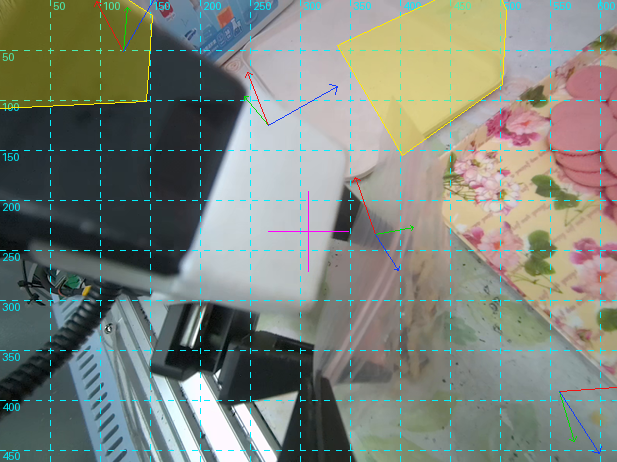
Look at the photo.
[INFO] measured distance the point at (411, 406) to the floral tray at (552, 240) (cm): 16.4
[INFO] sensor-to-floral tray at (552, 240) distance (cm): 20.0
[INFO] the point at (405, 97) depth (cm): 30.2
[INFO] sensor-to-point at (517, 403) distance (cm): 16.6
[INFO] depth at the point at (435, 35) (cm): 33.2
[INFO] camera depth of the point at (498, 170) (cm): 23.6
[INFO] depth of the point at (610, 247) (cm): 18.8
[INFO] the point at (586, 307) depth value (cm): 17.6
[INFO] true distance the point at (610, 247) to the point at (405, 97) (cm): 22.3
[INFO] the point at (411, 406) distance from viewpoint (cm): 18.0
